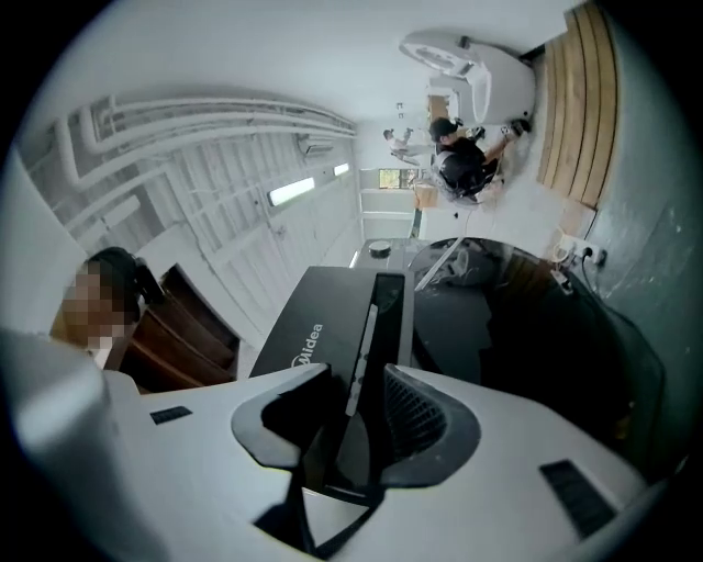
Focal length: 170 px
> What's the camera depth reading for the spot at pixel x=378, y=201 in feet?
19.1 feet
> Which is the far one, the spot at pixel x=315, y=249 or the spot at pixel x=402, y=172?
the spot at pixel x=402, y=172
> Quick one: depth of the spot at pixel x=261, y=335 in feet?
7.1 feet
> Out of the spot at pixel x=281, y=208 and the spot at pixel x=231, y=332, which is closer in?
the spot at pixel x=231, y=332
